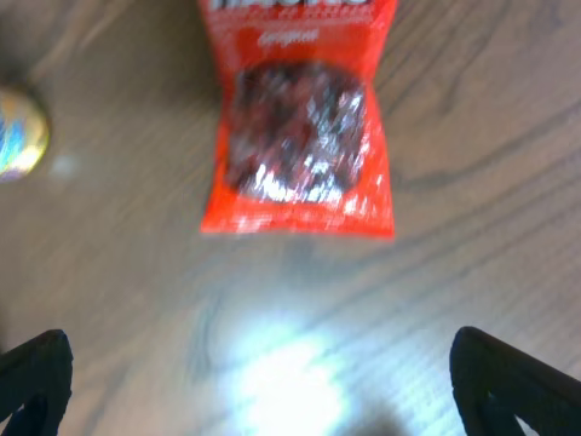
Q1. How far off is pixel column 308, row 213 from whoever took this picture?
A1. 22.6 cm

Q2. Is pixel column 401, row 218 more distant from the camera than 40 cm?
A2. Nope

Q3. Tell me the distance from the viewpoint to pixel column 216, row 229.
A3. 24.8 cm

Q4. Guess how far pixel column 516, row 142 is from the lens.
A4. 24.2 cm

